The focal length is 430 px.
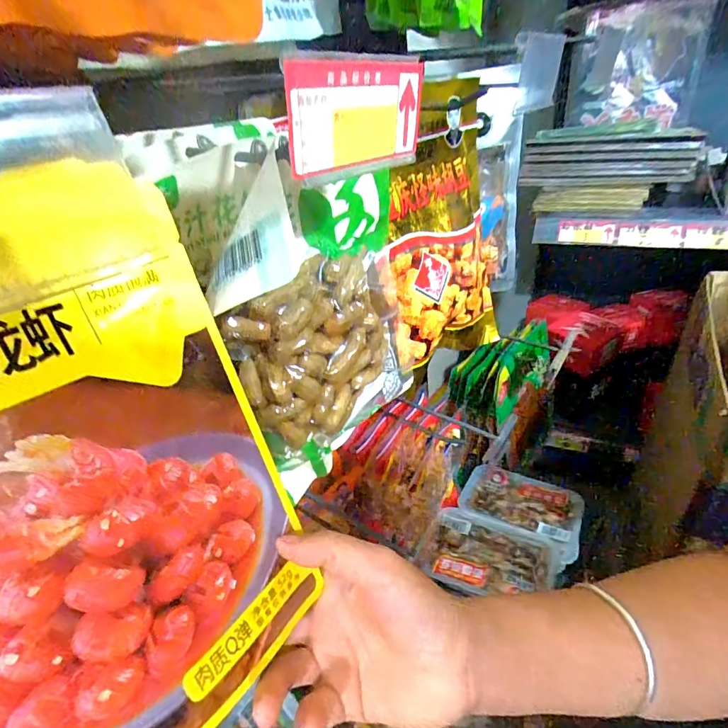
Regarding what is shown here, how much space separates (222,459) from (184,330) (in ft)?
0.218

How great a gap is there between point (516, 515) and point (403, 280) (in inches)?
17.03

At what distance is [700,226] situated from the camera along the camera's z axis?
2.225ft

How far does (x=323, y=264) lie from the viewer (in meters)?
0.273

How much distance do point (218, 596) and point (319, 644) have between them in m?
0.074

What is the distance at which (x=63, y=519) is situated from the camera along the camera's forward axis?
166 millimetres

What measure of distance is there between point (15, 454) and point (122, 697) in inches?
4.31

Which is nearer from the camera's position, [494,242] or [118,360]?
[118,360]

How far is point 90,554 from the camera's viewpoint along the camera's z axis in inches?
6.69

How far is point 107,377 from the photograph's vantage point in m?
0.180

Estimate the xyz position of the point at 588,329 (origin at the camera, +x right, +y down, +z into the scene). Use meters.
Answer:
(0.465, -0.071, 0.886)

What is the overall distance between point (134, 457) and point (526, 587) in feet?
1.738

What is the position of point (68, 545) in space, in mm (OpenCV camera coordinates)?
(-115, 70, 166)

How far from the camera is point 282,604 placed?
0.233m

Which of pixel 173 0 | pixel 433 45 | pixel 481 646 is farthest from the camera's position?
pixel 433 45

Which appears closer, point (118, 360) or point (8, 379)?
point (8, 379)

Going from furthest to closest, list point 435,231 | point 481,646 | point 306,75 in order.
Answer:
point 435,231 > point 481,646 > point 306,75

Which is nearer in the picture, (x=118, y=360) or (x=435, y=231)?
(x=118, y=360)

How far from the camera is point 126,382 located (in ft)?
0.605

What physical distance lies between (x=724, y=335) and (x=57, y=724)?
0.795 metres

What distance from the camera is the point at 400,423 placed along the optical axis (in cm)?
54.7

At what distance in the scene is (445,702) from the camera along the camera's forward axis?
0.695 ft

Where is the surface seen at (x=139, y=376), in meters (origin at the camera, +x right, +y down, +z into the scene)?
(-0.099, 0.005, 0.188)
